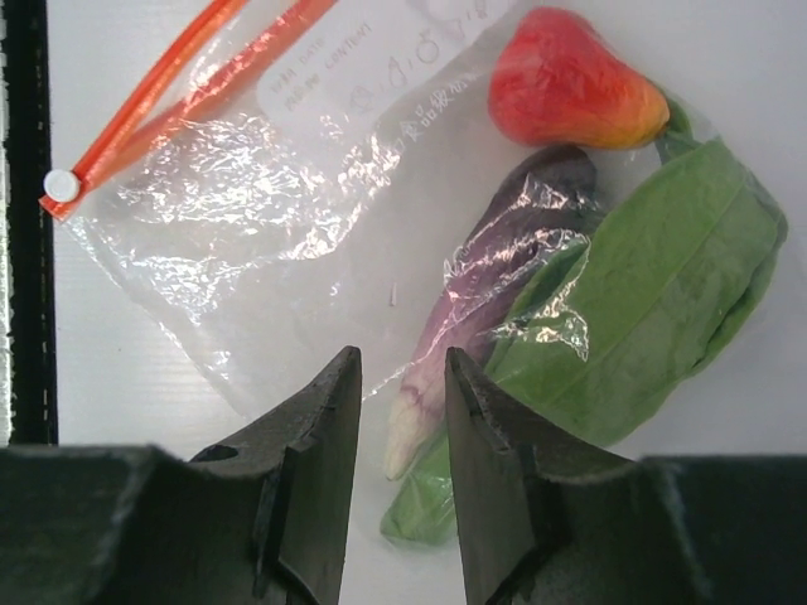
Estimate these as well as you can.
> Which side, right or left, should the arm veer to deliberately nudge the purple eggplant? Answer in JSON.
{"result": "right"}
> Which half, top or bottom, does the purple eggplant occupy after the frame is given a three-quarter turn clockwise? Answer in JSON.
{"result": "top"}
> If this photo were mirrored side-to-side, on which side of centre would the red fruit at (561, 88) be: right or left? Answer in JSON.
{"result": "left"}
